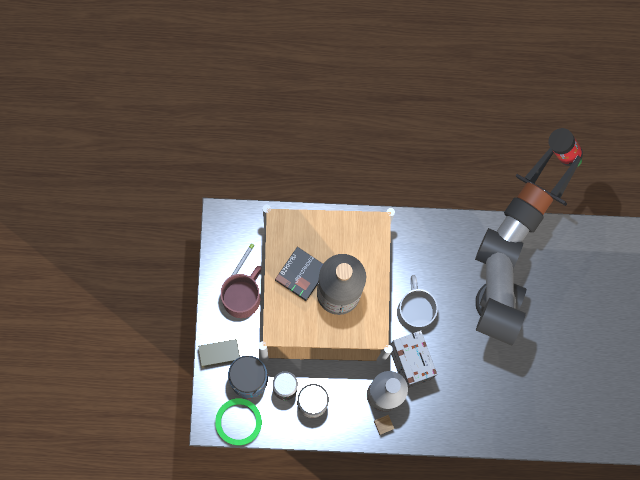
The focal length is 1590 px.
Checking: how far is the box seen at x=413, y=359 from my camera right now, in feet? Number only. 10.8
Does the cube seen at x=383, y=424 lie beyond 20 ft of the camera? no
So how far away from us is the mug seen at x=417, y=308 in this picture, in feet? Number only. 11.4
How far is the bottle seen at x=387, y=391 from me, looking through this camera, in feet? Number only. 10.3
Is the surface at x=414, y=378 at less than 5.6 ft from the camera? no
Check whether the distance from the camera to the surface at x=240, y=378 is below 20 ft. yes
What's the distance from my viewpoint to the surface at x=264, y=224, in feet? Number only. 11.0
